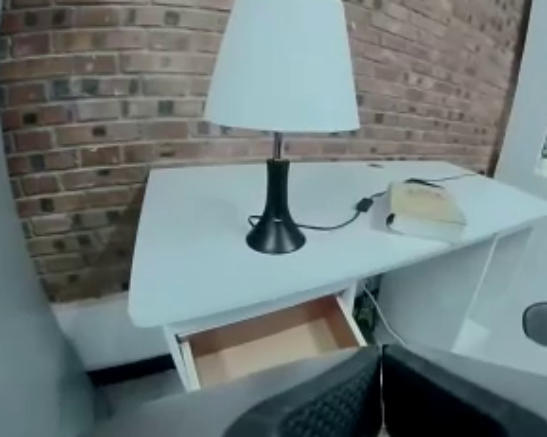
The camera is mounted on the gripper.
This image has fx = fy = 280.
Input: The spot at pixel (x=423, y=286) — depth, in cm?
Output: 97.0 centimeters
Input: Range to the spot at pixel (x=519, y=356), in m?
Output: 0.910 meters
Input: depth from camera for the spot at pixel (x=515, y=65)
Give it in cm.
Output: 113.1 centimeters
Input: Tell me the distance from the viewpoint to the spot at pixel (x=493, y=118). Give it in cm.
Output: 124.5 centimeters
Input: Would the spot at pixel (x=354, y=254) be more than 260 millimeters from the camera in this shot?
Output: yes
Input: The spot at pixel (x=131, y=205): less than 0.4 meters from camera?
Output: no
